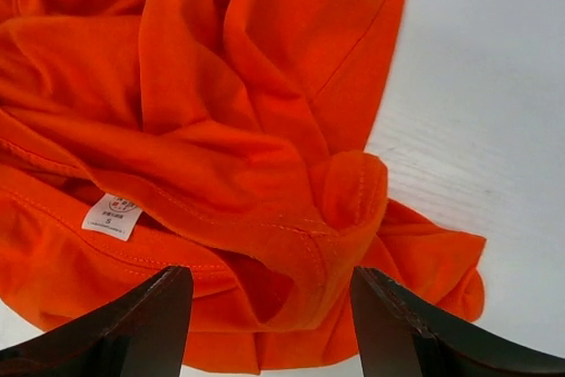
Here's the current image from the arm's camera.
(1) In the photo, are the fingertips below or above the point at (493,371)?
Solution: Above.
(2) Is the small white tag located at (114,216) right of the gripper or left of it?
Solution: left
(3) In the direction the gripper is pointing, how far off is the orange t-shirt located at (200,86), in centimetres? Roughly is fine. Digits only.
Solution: 10
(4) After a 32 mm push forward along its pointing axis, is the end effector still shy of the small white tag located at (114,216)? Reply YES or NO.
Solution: YES.
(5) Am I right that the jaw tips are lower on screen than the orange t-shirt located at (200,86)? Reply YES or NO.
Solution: YES.
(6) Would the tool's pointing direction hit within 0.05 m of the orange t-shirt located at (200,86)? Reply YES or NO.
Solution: YES.
